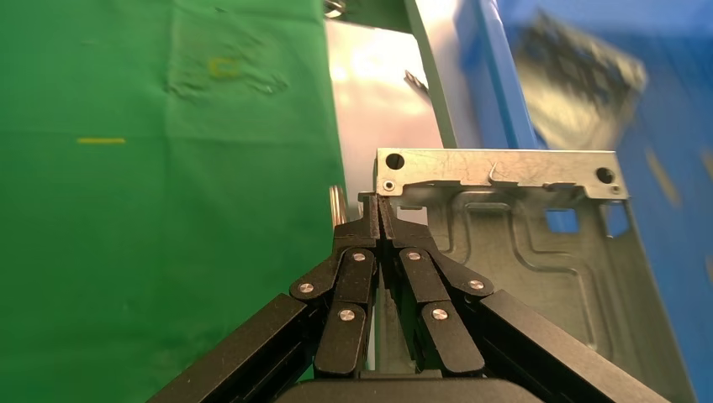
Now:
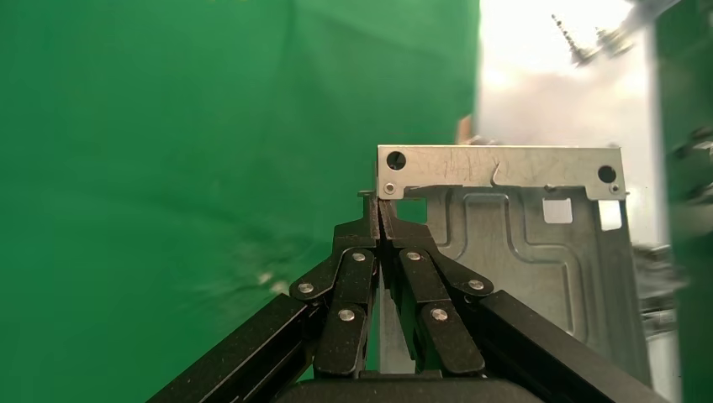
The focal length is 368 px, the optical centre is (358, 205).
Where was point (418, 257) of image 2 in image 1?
on the gripper
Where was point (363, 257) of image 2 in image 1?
on the gripper
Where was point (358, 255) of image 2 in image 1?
on the gripper
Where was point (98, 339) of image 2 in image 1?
out of view
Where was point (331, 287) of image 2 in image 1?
on the gripper
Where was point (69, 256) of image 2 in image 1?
out of view
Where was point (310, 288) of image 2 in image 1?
on the gripper
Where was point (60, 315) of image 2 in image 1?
out of view
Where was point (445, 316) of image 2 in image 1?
on the gripper
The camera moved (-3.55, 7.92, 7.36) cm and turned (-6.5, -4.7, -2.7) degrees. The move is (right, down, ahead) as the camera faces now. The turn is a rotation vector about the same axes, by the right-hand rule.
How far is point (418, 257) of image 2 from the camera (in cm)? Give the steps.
In image 1: it moves with the camera, so can't triangulate
Estimated depth ≈ 11.6 cm
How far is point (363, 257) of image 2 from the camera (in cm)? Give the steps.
In image 1: it moves with the camera, so can't triangulate
Estimated depth ≈ 11.8 cm
